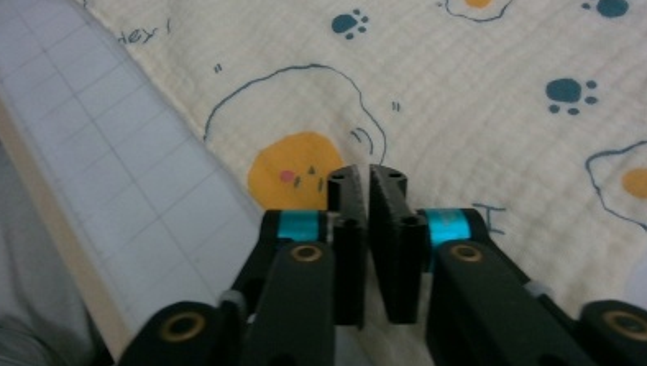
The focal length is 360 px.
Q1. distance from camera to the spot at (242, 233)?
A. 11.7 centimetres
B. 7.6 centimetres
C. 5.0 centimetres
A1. A

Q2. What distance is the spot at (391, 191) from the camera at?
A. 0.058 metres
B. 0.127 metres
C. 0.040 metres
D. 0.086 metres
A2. D

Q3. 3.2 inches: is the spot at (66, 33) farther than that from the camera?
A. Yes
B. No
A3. A

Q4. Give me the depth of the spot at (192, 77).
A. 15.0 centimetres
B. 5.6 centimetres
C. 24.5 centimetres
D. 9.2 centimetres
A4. A

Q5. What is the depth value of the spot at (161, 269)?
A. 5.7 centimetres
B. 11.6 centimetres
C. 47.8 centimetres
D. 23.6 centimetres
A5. B

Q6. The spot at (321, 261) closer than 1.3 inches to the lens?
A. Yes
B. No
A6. B

